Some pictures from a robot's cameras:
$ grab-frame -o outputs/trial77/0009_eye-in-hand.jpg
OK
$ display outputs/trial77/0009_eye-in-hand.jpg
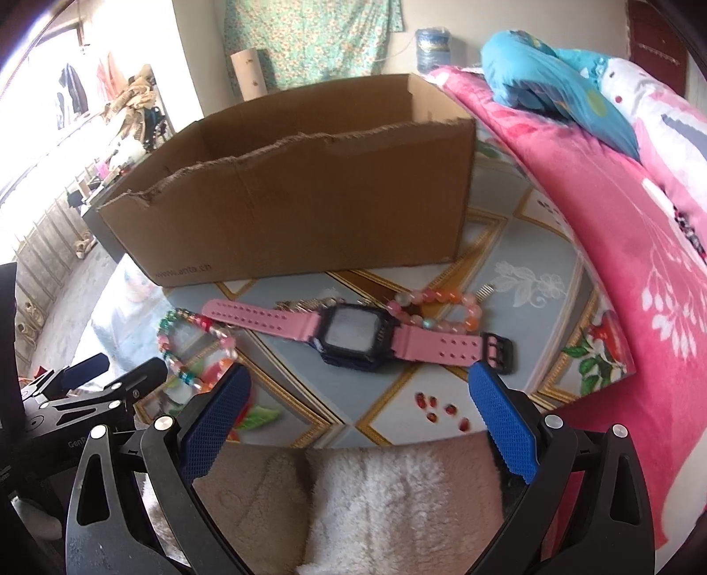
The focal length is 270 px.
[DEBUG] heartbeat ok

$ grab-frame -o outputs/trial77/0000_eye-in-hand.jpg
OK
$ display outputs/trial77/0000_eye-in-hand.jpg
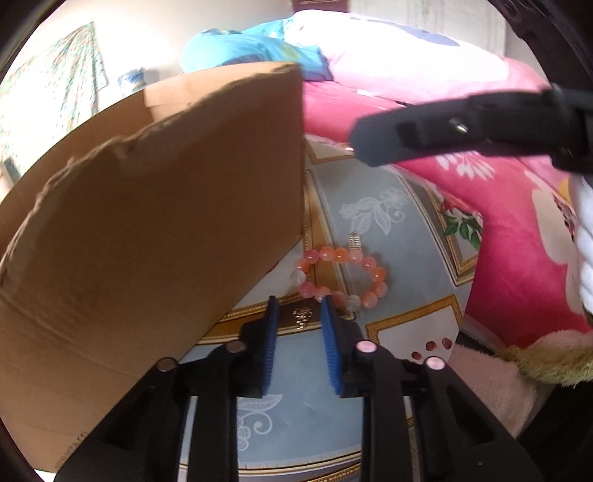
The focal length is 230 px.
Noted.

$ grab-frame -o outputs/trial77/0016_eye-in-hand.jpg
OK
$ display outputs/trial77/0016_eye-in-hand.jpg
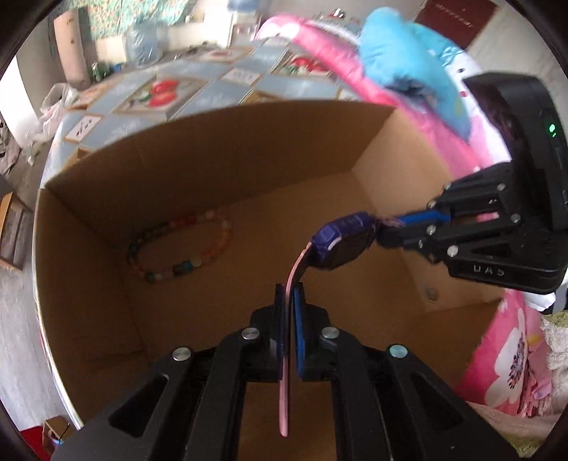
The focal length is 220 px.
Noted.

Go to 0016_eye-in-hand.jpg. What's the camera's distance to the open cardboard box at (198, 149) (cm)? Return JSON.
{"value_cm": 12.1}
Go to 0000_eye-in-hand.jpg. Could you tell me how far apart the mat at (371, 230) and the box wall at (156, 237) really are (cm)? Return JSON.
{"value_cm": 13.5}
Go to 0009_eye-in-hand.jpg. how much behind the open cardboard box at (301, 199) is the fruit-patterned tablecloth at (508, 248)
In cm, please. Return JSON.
{"value_cm": 3.5}
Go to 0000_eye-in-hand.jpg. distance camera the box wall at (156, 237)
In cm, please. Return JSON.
{"value_cm": 6.5}
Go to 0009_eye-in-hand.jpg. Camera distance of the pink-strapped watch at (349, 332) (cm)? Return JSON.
{"value_cm": 16.3}
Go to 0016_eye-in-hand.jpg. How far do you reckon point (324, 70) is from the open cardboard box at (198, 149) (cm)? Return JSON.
{"value_cm": 37.1}
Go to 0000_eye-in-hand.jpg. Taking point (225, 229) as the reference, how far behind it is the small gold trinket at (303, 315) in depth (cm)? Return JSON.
{"value_cm": 3.2}
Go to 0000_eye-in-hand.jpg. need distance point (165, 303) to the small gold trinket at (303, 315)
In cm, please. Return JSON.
{"value_cm": 7.5}
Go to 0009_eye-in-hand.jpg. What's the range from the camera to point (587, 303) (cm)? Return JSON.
{"value_cm": 14.4}
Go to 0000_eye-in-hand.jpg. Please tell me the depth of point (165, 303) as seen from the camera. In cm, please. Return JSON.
{"value_cm": 8.2}
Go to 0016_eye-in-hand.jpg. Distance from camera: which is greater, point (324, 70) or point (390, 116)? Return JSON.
{"value": "point (324, 70)"}
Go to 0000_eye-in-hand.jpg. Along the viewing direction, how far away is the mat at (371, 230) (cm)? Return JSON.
{"value_cm": 15.6}
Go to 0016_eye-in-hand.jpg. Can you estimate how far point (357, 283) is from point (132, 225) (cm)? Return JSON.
{"value_cm": 21.4}
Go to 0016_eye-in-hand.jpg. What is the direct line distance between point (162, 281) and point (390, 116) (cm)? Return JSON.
{"value_cm": 26.9}
